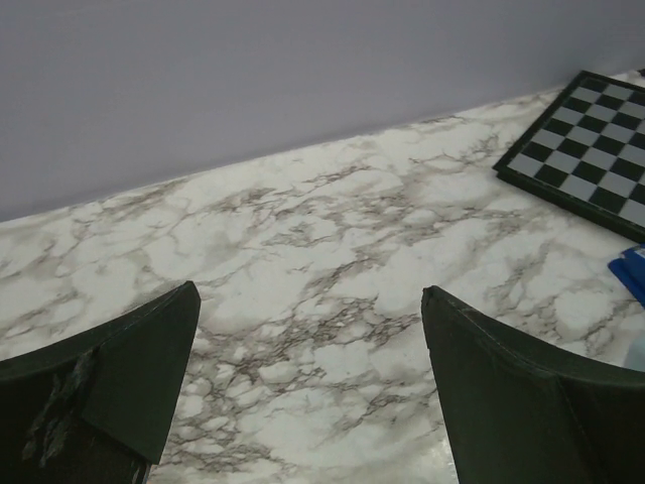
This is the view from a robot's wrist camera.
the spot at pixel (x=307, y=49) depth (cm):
52
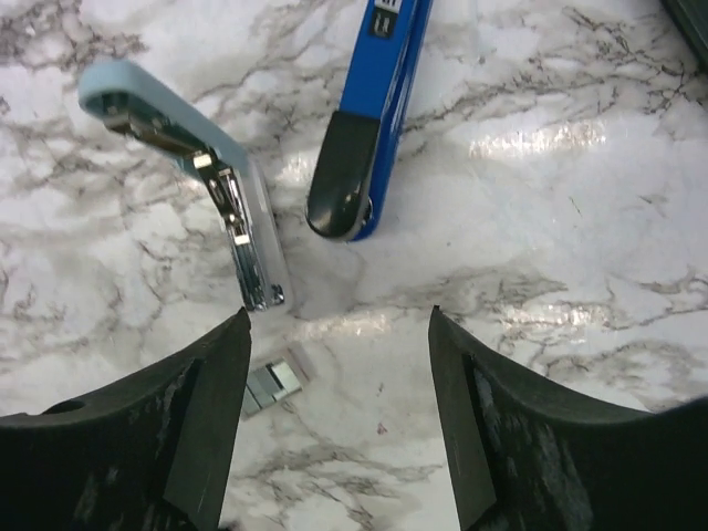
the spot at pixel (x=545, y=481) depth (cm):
6
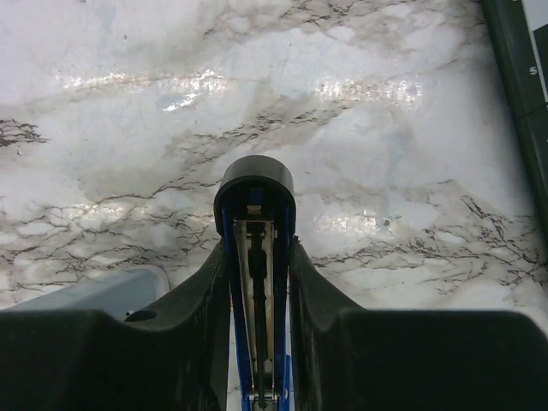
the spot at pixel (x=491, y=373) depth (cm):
3
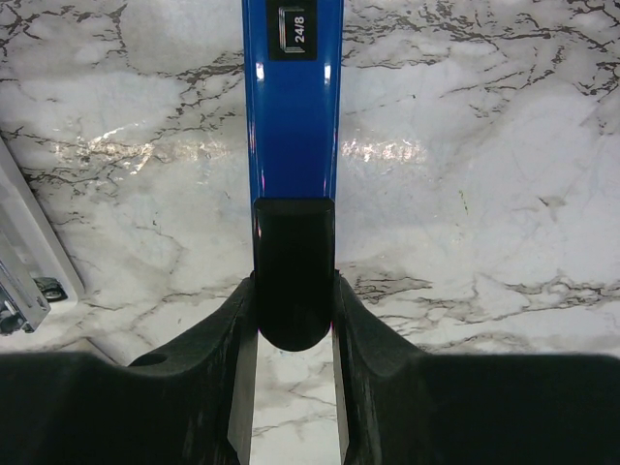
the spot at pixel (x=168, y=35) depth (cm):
13
